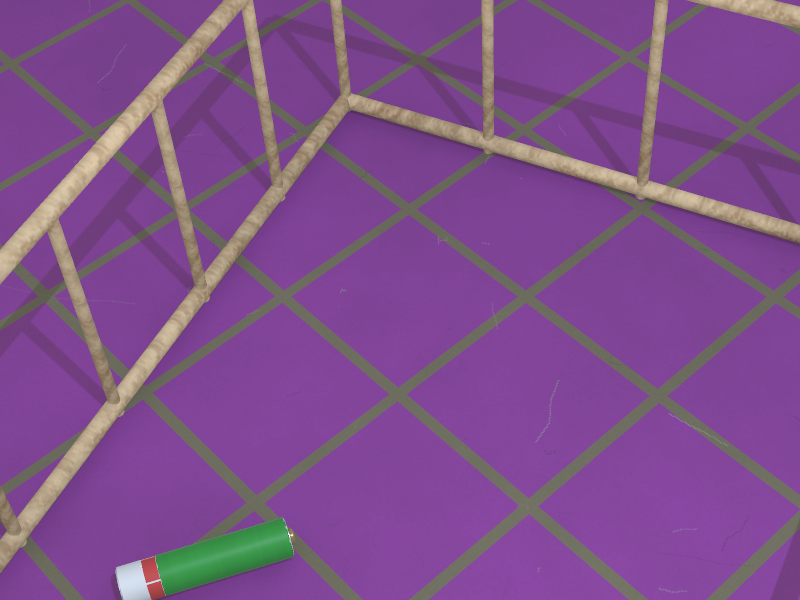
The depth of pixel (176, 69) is 14.3 in.
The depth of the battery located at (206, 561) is 13.9 in.
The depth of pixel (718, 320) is 16.0 in.
